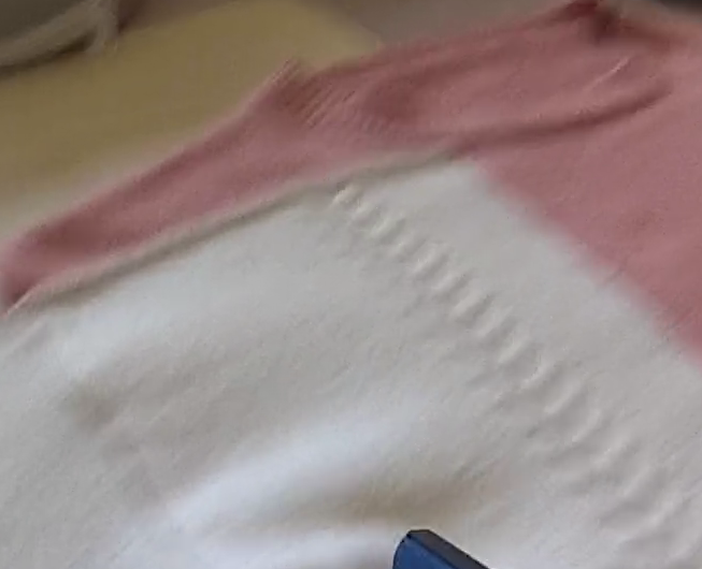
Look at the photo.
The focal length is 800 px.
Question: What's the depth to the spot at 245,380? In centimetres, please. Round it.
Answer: roughly 21 centimetres

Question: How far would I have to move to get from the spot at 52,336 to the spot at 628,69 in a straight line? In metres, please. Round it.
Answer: roughly 0.29 metres

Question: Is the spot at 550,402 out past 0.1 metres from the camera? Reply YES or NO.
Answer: YES

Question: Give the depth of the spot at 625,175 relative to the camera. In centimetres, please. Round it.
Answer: roughly 30 centimetres

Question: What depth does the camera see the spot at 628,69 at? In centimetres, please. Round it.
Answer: roughly 37 centimetres

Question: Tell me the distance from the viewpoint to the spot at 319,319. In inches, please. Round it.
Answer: roughly 9 inches

